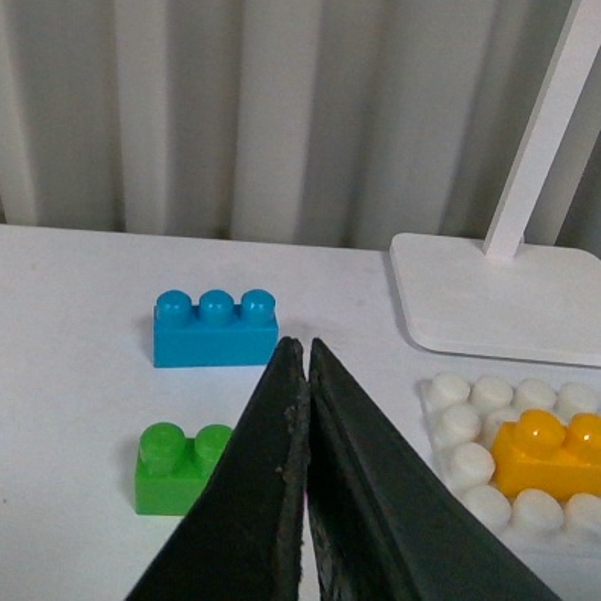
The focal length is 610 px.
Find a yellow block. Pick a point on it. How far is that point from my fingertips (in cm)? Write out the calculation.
Where the fingertips would meet: pixel (298, 354), depth ≈ 10.2 cm
Yellow block: pixel (550, 457), depth ≈ 36.3 cm
Forward = object depth − fingertip depth = 36.3 − 10.2 = 26.1 cm
Right of the fingertips ≈ 17.9 cm
Down from the fingertips ≈ 11.0 cm
Straight-line distance = √(forward² + right² + down²) = √(26.1² + 17.9² + 11.0²) = 33.5 cm
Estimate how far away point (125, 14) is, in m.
0.57
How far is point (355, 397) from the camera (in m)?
0.08
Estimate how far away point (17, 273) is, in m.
0.58
